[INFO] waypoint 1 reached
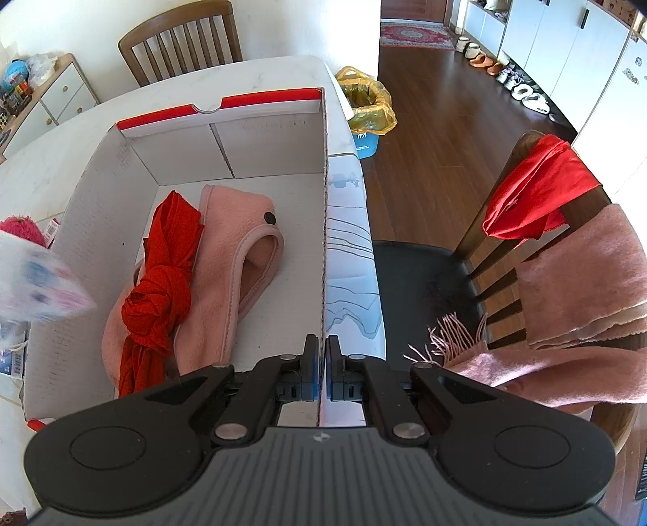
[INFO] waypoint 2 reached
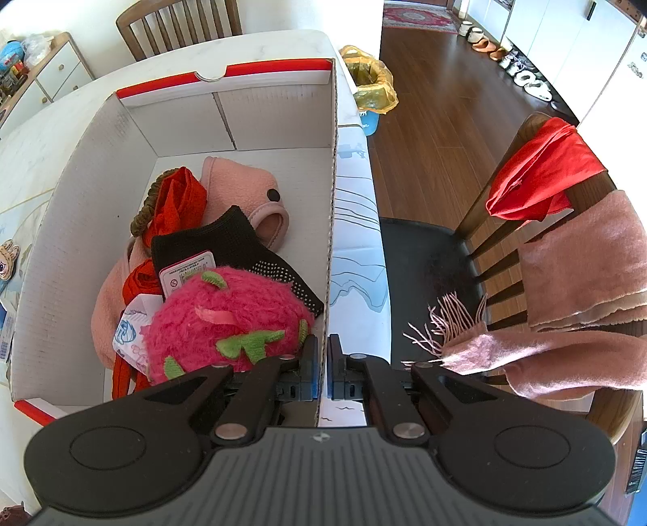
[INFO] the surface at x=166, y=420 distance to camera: 5.6cm
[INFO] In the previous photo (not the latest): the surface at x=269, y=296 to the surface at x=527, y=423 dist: 25.1cm
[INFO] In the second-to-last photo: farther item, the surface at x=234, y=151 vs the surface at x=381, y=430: the surface at x=234, y=151
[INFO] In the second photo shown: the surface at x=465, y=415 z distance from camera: 6.0cm
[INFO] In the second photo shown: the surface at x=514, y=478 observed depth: 3.9cm
